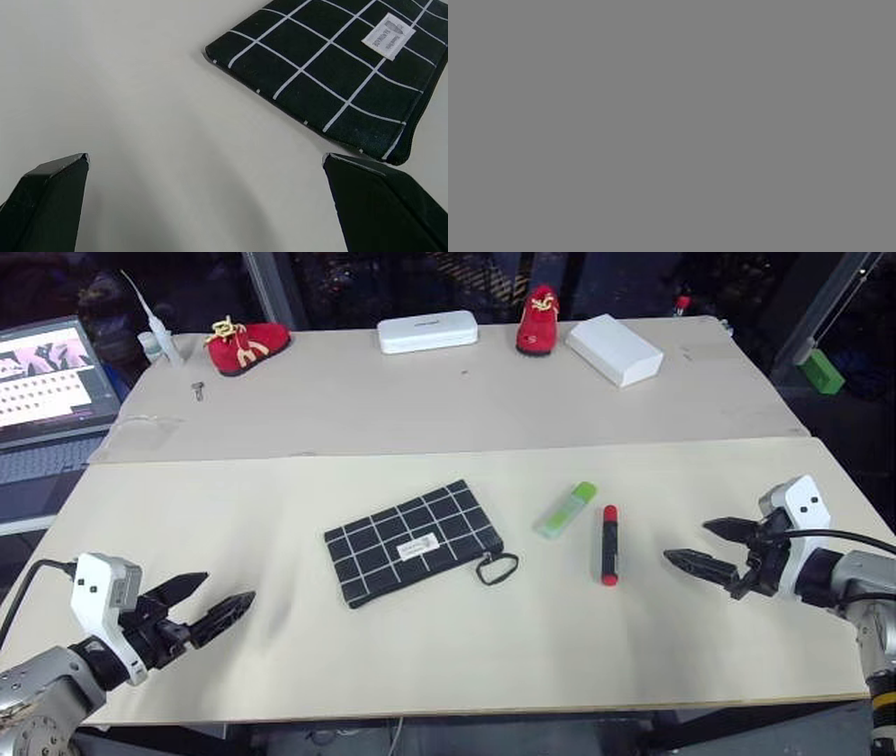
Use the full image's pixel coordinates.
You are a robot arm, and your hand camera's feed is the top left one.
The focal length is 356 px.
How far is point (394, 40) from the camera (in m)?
0.26
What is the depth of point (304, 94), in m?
0.21
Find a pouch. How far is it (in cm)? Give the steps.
Position in the image: (340, 55)
Edge pixels: (267, 5), (432, 94)
Apparent size = sqrt((432 - 267)^2 + (94 - 5)^2) = 187 px
Real size: about 12.8 cm
Depth = focal length * real size / apparent size = 356 * 12.8 / 187 = 24.4 cm
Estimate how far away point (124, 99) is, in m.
0.19
